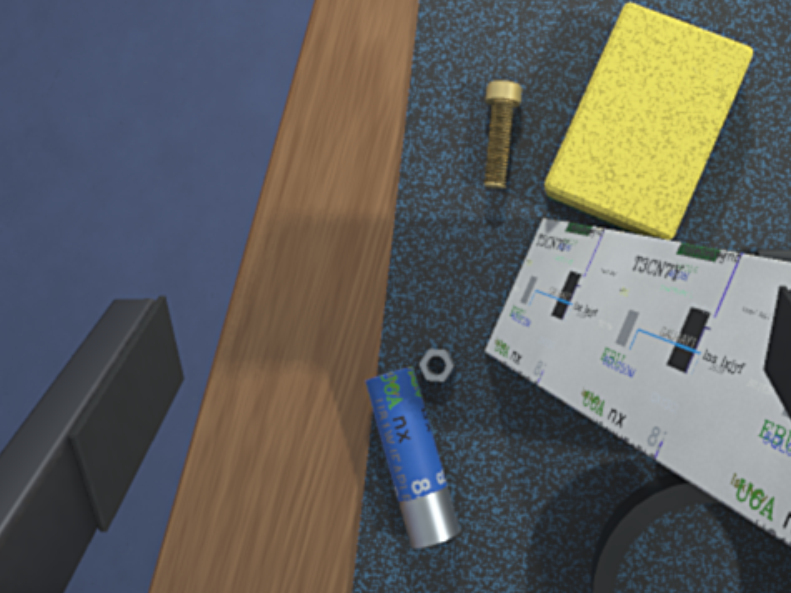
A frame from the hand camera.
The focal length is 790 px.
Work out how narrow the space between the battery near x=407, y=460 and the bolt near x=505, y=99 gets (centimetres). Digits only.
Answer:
8.3
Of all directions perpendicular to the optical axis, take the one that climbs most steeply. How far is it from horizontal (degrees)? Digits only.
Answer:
13
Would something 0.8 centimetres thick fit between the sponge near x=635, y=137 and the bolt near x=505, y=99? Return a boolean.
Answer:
True
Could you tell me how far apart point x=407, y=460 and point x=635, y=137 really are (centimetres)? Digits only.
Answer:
16.0
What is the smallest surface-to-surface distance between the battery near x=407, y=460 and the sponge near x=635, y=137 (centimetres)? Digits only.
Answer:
9.3
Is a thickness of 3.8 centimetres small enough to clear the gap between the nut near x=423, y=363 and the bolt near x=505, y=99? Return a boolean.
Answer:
True
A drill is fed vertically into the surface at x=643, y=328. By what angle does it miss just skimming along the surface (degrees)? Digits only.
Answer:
31
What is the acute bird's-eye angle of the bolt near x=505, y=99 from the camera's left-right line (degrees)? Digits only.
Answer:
84
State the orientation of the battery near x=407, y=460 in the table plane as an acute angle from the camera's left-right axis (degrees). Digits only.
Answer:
73
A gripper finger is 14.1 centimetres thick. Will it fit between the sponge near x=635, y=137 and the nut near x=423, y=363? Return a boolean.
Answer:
False
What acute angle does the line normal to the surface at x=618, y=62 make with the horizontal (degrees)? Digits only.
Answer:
90
